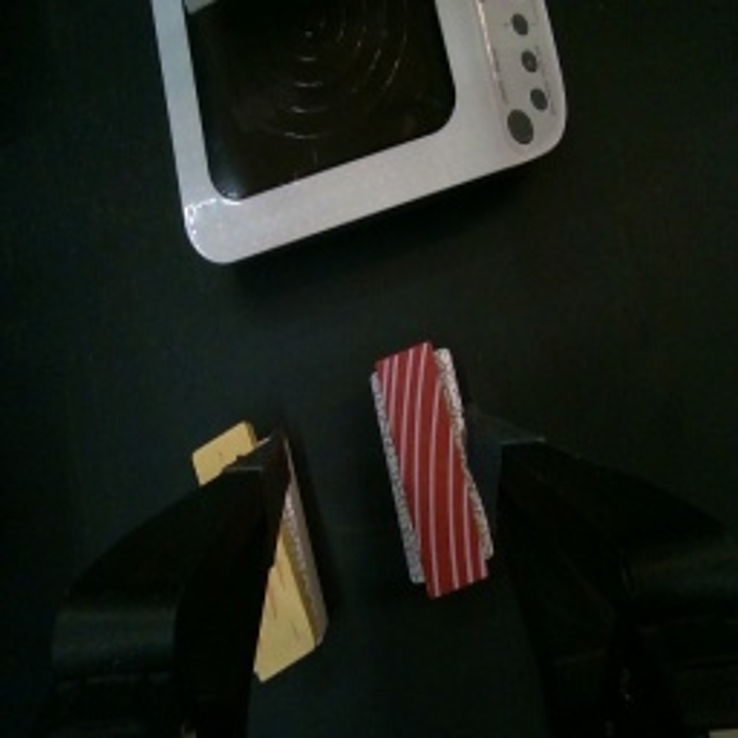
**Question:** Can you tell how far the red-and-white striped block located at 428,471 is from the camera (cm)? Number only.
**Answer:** 19.6

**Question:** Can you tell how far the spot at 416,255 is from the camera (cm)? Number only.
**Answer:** 23.6

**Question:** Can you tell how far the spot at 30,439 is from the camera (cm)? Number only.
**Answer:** 23.7

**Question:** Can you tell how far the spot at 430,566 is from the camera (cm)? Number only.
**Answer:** 18.9

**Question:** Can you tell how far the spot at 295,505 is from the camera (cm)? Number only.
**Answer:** 21.0

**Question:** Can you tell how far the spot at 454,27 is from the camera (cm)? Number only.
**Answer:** 21.7

